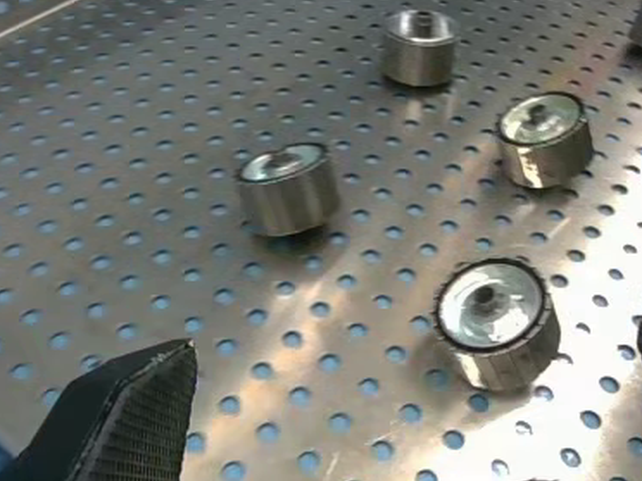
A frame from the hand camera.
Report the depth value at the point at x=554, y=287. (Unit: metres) 0.241 metres
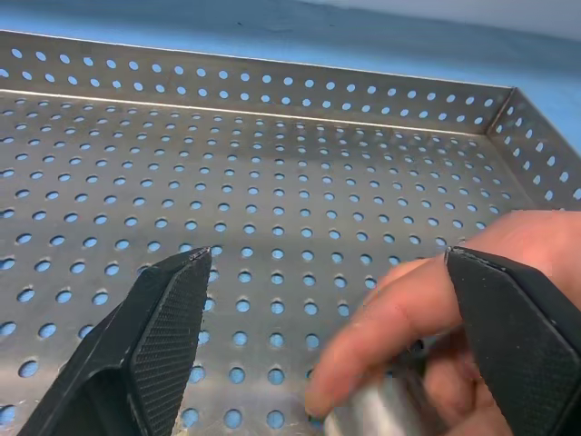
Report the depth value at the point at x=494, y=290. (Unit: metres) 0.079 metres
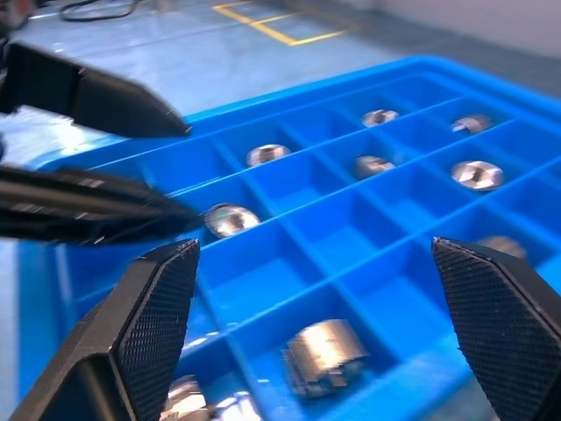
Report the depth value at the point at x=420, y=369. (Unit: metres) 0.116 metres
